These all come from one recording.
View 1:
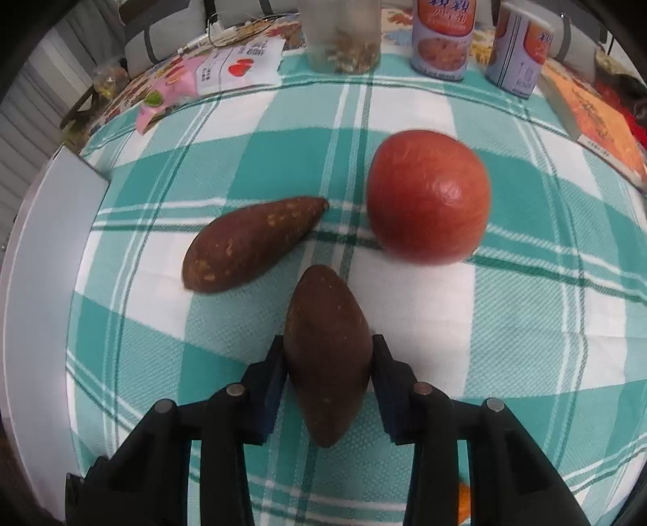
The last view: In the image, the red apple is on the right.
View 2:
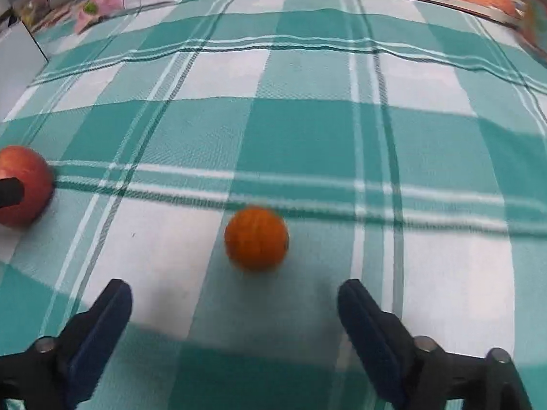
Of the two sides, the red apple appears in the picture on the left.
